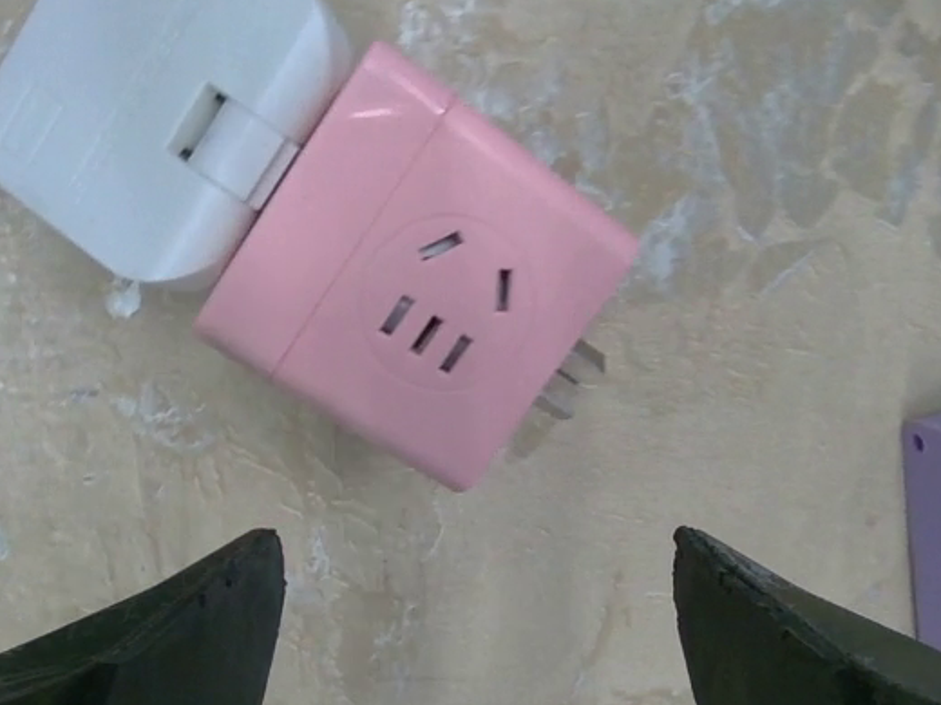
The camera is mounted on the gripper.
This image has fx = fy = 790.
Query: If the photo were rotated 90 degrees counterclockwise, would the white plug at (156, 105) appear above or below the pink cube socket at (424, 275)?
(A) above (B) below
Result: B
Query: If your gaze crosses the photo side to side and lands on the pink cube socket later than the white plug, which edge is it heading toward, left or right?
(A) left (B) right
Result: B
